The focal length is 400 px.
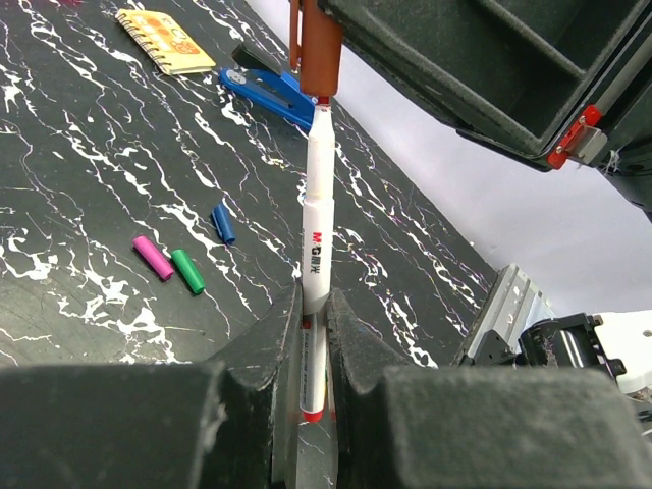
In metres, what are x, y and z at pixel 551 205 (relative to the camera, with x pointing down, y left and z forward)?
(-0.064, -0.361, 0.614)

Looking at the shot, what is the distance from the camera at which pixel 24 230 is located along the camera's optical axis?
0.987 ft

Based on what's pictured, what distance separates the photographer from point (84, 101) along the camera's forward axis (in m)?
0.397

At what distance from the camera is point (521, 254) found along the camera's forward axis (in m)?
0.671

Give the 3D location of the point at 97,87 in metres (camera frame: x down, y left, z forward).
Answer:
(-0.168, 0.233, 0.417)

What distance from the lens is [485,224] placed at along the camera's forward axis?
2.231ft

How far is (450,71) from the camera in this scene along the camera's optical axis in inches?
4.46

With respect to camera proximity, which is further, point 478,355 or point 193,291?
point 478,355

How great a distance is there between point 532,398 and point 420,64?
9.5 centimetres

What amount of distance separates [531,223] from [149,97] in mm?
583

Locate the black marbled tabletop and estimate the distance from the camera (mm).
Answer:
(71, 164), 352 mm

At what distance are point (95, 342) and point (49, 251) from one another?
8.2cm

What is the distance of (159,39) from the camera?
49.7 centimetres

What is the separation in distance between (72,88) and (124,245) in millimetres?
190

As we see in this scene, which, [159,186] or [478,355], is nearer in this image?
[159,186]

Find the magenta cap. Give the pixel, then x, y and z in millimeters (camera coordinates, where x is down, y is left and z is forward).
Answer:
[154,258], at (10, 138, 335)

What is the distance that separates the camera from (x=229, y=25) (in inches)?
24.84

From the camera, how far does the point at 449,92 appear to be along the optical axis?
11.0cm

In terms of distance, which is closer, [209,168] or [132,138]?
[132,138]

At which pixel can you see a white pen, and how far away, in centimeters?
(317, 225), 12.7 centimeters
